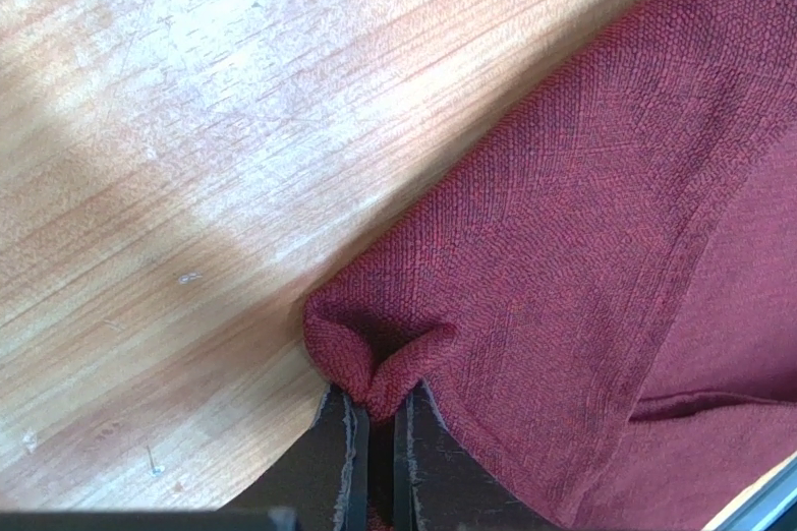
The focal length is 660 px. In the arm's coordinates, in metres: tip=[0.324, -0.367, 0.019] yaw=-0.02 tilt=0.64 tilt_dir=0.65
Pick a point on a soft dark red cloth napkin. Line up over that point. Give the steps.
Soft dark red cloth napkin: at (619, 289)
Spot straight below the gripper: (368, 370)
Offset right in the picture ≈ 0.078 m
Offset up in the picture ≈ 0.004 m
Picture right, in the arm's axes = (cos(yaw), sin(yaw)) = (cos(-0.02), sin(-0.02)) = (1.000, -0.020)
Picture up, in the arm's axes = (-sin(yaw), cos(yaw)) = (0.020, 1.000)
Move = offset right × picture right + offset up × picture up = 0.078 × (1.000, -0.020) + 0.004 × (0.020, 1.000) = (0.078, 0.002) m
New position = tip + move = (0.324, -0.367) + (0.078, 0.002) = (0.402, -0.365) m
Length of the move = √(0.078² + 0.002²) = 0.078 m
Lined up before moving (within 0.02 m)? 0.078 ≥ 0.02, so no
